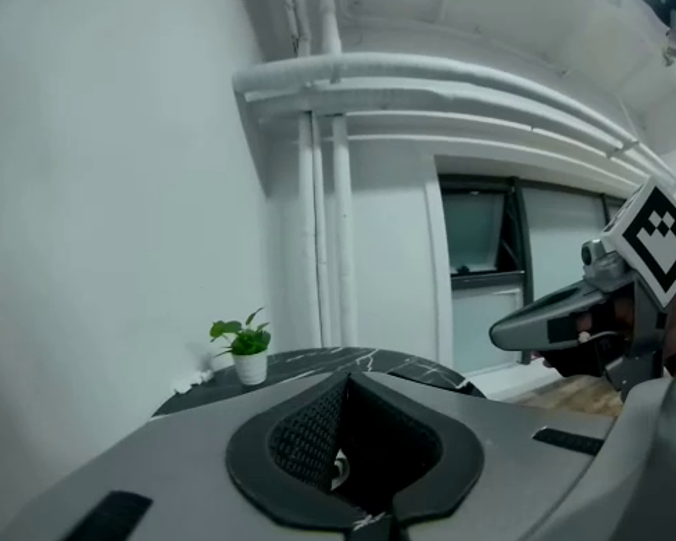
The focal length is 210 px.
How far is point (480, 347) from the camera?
1.459 m

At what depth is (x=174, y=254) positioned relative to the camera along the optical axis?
0.522m

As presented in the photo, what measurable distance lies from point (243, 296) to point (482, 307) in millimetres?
1687

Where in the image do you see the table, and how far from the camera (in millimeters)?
(400, 365), 623 millimeters

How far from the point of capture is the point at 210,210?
703 millimetres

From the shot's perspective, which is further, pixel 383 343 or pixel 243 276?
pixel 383 343

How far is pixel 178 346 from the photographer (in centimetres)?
50.0

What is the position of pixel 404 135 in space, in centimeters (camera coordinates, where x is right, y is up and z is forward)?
(44.2, 90.8, 122.9)

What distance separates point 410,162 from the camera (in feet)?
4.010

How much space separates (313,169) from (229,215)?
503 mm

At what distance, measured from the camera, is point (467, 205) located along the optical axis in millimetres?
1524

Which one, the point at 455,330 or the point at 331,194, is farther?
the point at 455,330

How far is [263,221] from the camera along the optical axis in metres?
1.196

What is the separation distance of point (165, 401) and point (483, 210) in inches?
87.02

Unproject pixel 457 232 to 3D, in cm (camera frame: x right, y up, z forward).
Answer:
(99.5, 32.1, 160.1)

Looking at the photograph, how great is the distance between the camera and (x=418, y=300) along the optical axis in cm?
119.2

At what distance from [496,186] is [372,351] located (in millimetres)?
1696

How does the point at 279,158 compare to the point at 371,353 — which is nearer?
the point at 371,353
